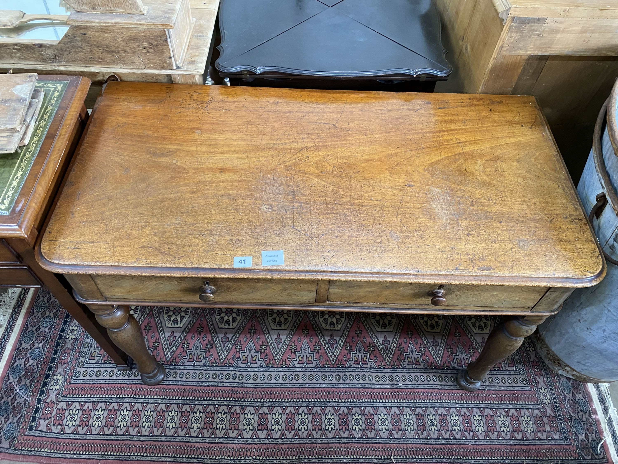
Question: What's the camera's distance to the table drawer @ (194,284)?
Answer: 107.2 cm, roughly.

